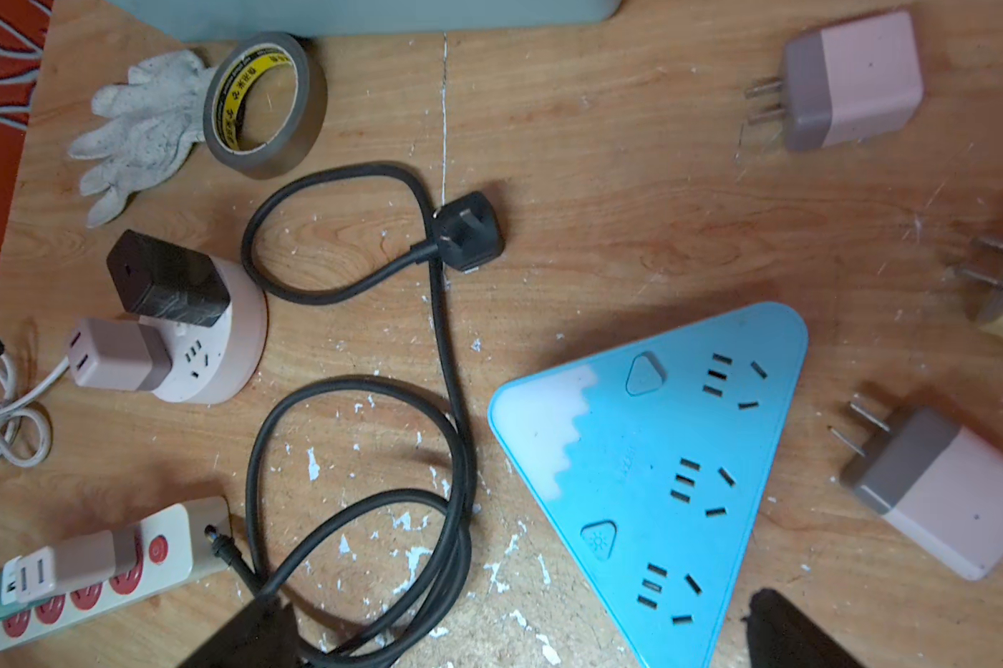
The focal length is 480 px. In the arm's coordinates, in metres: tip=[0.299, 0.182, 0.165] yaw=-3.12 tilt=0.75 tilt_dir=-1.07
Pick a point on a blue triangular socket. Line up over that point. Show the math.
Blue triangular socket: at (654, 474)
Going straight down, the gripper lands at: (626, 527)
Gap right in the image ≈ 0.012 m
Gap up in the image ≈ 0.021 m
Image right, in the arm's axes = (cos(yaw), sin(yaw)) = (cos(-3.12), sin(-3.12)) = (-1.000, -0.022)
Image up, in the arm's axes = (-sin(yaw), cos(yaw)) = (0.022, -1.000)
Move = gap right × image right + gap up × image up = 0.012 × (-1.000, -0.022) + 0.021 × (0.022, -1.000) = (-0.012, -0.021) m
New position = tip + move = (0.299, 0.182) + (-0.012, -0.021) = (0.287, 0.161) m
Length of the move = √((-0.012)² + (-0.021)²) = 0.024 m
Lined up before moving (within 0.02 m)? 0.024 ≥ 0.02, so no
